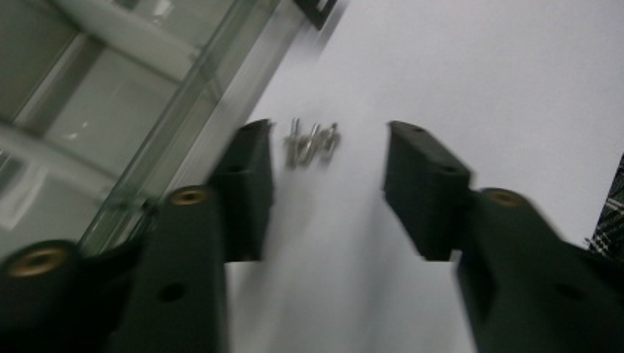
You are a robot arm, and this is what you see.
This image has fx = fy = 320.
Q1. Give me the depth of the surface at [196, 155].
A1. 13.1 cm

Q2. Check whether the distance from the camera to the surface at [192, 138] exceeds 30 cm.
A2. no

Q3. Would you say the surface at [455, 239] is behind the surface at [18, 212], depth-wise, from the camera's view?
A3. no

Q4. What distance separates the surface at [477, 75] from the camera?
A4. 15.3 cm

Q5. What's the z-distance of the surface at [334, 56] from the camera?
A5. 14.5 cm

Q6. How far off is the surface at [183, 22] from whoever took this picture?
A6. 13.8 cm

